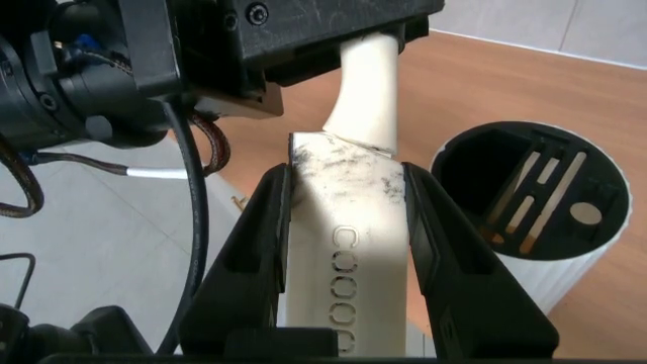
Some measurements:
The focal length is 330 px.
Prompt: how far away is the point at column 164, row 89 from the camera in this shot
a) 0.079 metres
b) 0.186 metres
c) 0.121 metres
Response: c

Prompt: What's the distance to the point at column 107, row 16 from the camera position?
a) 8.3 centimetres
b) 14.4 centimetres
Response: b

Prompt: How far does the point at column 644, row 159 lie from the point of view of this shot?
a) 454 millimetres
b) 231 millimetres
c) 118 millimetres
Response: a

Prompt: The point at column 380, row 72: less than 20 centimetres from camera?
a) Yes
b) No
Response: a

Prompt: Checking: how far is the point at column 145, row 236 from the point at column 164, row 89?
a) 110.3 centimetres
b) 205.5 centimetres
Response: a

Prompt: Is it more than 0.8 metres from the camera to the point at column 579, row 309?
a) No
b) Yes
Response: a

